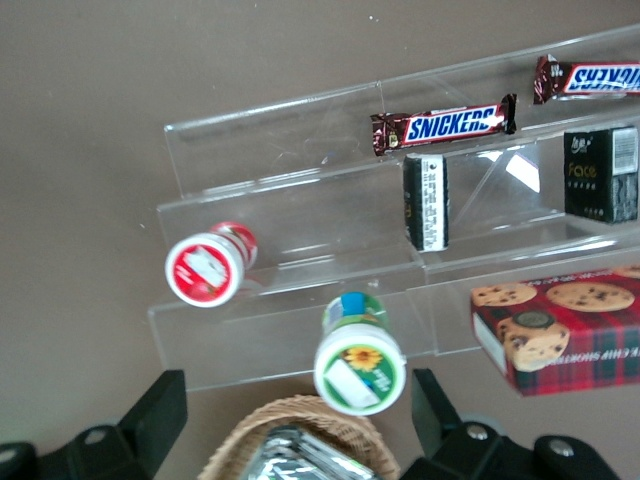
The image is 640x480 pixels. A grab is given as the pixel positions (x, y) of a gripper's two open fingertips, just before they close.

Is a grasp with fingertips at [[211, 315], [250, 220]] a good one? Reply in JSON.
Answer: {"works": true}

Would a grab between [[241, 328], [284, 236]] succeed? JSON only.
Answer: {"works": false, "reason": "slips"}

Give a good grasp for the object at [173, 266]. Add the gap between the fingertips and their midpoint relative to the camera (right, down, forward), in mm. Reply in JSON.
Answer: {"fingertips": [[163, 271], [265, 248]], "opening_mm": 89, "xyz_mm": [-90, 16, 314]}

